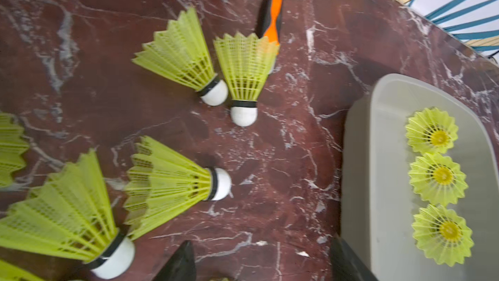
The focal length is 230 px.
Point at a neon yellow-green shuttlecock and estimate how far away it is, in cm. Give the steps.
Pixel: (441, 234)
Endpoints: (426, 256), (458, 215)
Size in the image = √((458 − 426)² + (256 − 215)²) = 52 px
Real size ≈ 6.5 cm
Distance = focal length × real size / size in the image = 230 × 6.5 / 52 = 28.8 cm
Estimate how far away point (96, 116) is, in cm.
19.2
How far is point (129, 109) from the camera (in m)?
0.204
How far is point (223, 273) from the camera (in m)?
0.207
